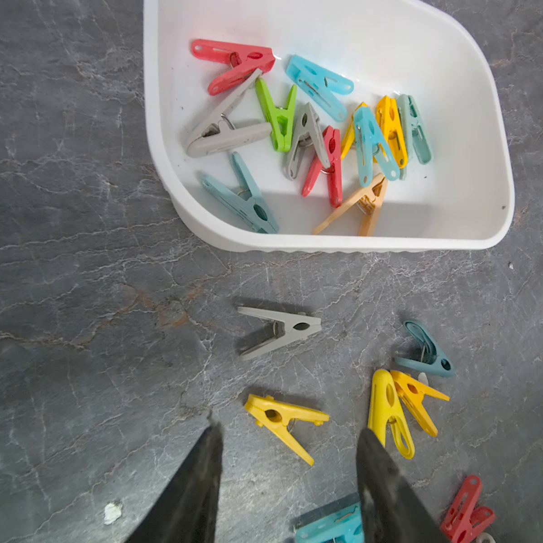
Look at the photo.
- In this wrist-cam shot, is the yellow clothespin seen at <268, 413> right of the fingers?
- no
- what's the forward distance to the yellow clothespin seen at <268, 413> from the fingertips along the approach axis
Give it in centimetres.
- 6.7 cm
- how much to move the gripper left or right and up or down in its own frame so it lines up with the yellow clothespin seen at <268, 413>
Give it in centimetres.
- left 1.1 cm, then down 7.2 cm
